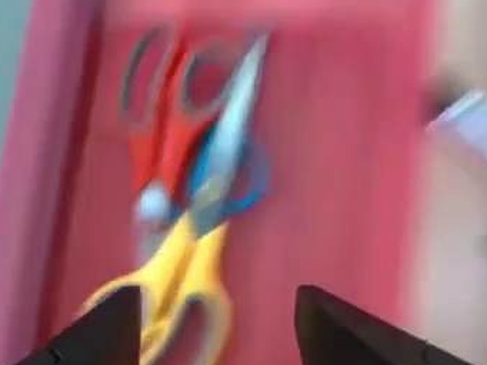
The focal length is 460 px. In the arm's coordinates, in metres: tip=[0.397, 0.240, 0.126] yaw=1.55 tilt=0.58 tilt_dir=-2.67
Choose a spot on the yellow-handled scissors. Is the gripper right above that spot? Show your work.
Yellow-handled scissors: pixel (169, 295)
Where the gripper would land: (277, 298)
Gap right in the image ~ -0.054 m
Gap up in the image ~ 0.002 m
Image right, in the arm's axes = (cos(yaw), sin(yaw)) = (cos(1.55), sin(1.55)) = (0.021, 1.000)
Image up, in the arm's axes = (-sin(yaw), cos(yaw)) = (-1.000, 0.021)
Move = gap right * image right + gap up * image up = -0.054 * (0.021, 1.000) + 0.002 * (-1.000, 0.021) = (-0.003, -0.054) m
Target = tip + move = (0.397, 0.240) + (-0.003, -0.054) = (0.394, 0.186) m
Length of the move = sqrt((-0.003)**2 + (-0.054)**2) = 0.054 m
Lined up (within 0.02 m)? 0.054 >= 0.02, so no
